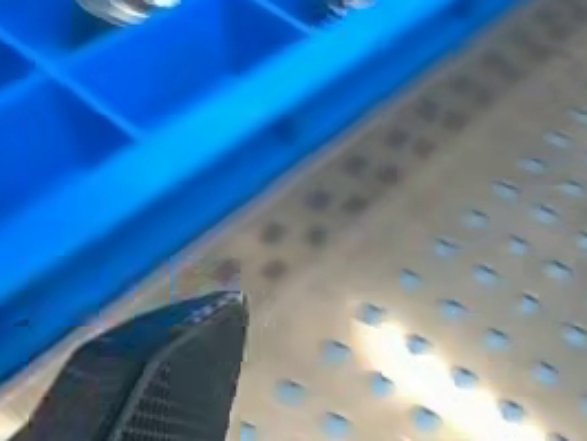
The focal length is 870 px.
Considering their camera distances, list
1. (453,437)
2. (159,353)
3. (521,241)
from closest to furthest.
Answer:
(159,353) < (453,437) < (521,241)

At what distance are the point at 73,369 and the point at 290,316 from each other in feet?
0.533

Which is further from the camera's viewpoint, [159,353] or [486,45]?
[486,45]

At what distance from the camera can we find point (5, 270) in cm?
17.8

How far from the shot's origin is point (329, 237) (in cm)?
25.0

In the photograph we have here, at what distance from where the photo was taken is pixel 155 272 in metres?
0.205

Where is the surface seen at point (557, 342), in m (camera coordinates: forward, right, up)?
(0.233, 0.073, -0.034)

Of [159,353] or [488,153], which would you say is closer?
[159,353]

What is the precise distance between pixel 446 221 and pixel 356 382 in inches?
2.42

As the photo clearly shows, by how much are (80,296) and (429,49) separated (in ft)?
0.392

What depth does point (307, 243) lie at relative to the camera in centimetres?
24.2

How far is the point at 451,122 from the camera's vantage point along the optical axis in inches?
10.64

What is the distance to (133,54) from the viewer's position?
262 mm

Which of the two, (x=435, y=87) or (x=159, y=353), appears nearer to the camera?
(x=159, y=353)

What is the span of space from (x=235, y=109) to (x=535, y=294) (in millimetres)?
101

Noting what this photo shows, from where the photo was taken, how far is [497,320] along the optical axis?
238 mm

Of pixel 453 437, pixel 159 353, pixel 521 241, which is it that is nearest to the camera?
pixel 159 353

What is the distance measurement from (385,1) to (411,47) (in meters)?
0.015

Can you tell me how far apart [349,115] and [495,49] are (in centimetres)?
6.3

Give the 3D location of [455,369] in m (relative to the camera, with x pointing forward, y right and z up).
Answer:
(0.229, 0.044, -0.040)

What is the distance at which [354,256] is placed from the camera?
25.3 cm

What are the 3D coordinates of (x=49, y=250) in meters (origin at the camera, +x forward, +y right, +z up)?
(0.181, -0.047, -0.006)

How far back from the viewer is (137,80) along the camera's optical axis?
10.56 inches
